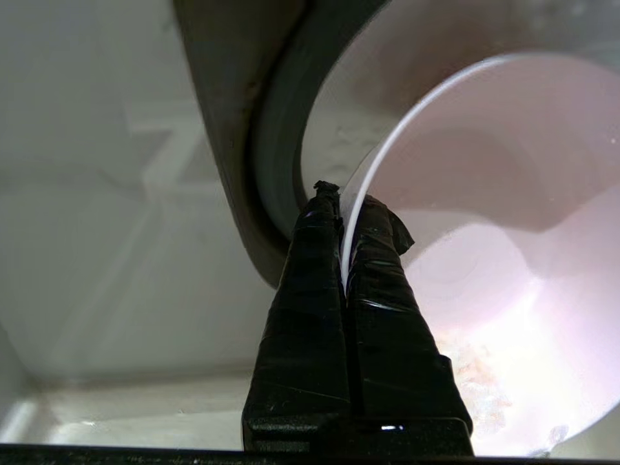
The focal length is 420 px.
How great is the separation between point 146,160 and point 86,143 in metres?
0.04

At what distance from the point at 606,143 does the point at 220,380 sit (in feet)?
1.20

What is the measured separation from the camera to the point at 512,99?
0.16 metres

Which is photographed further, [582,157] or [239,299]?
[239,299]

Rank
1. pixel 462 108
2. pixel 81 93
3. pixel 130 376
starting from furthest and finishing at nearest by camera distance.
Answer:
pixel 130 376 → pixel 81 93 → pixel 462 108

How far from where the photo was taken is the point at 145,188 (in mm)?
325

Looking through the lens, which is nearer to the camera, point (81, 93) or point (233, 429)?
point (81, 93)

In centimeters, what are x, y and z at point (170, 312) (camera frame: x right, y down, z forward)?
(-12.4, 7.1, 37.3)

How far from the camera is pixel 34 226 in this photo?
1.066 ft

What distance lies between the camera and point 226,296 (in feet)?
1.23

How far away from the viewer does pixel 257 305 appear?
0.38 meters

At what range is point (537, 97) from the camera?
0.16 meters

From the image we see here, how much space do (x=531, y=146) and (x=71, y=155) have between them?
0.979 feet

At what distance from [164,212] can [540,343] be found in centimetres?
27.1

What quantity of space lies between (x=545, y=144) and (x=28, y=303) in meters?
0.39

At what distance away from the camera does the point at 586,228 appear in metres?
0.18

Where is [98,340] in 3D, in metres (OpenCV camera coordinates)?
(-0.190, 0.097, 0.374)

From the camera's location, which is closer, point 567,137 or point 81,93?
point 567,137

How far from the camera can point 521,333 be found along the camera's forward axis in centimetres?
18.6

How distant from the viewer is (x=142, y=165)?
12.49 inches

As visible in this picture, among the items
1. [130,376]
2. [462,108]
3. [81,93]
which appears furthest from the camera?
[130,376]

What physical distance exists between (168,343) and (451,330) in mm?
280

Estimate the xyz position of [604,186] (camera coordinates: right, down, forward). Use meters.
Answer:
(0.119, -0.018, 0.174)
